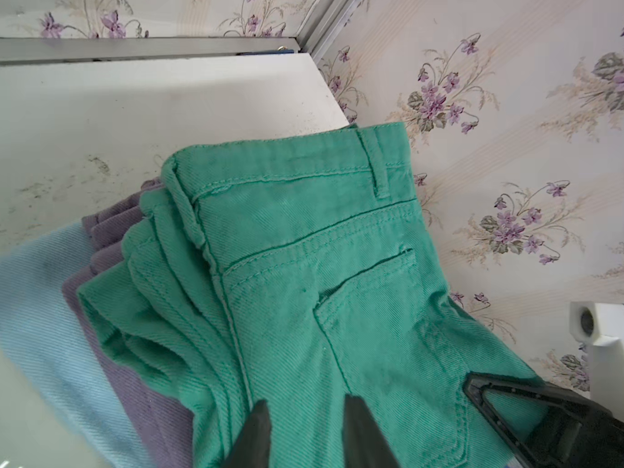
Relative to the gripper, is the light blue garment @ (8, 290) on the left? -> yes
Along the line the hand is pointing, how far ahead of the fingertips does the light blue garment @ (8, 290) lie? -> 70 millimetres
